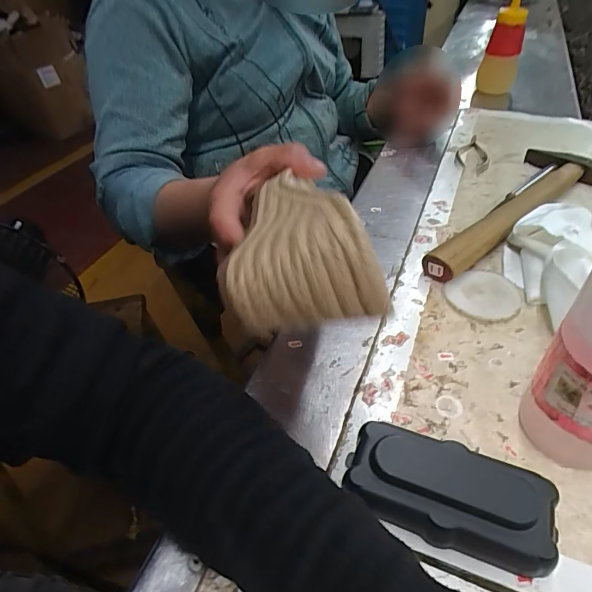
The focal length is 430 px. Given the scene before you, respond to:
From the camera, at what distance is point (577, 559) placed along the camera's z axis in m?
0.22

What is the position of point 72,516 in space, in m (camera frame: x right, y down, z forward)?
(-0.470, 0.464, 0.913)

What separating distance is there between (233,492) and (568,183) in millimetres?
481

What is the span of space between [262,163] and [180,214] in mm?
123

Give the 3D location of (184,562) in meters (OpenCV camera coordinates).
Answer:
(-0.061, 0.147, 0.239)

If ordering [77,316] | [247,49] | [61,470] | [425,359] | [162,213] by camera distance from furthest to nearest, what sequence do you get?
[61,470]
[247,49]
[162,213]
[425,359]
[77,316]

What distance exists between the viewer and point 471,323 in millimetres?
336

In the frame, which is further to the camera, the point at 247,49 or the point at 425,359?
the point at 247,49

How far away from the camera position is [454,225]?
0.43 metres

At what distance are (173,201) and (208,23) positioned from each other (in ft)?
0.90

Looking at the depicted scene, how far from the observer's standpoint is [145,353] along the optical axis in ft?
0.82

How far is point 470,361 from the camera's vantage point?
311mm

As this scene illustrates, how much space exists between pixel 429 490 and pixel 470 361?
117 mm

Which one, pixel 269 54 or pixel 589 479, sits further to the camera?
pixel 269 54

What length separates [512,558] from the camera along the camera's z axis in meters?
0.21

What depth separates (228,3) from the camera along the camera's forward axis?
0.54 m

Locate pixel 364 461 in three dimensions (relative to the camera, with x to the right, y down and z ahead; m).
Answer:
(0.039, 0.093, 0.242)

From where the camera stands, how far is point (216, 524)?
0.20m

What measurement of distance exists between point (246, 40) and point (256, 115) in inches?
3.53

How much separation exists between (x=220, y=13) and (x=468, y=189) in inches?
14.63

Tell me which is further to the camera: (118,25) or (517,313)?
(118,25)

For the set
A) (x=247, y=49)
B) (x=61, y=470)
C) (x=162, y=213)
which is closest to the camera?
(x=162, y=213)

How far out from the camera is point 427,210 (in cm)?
45.3
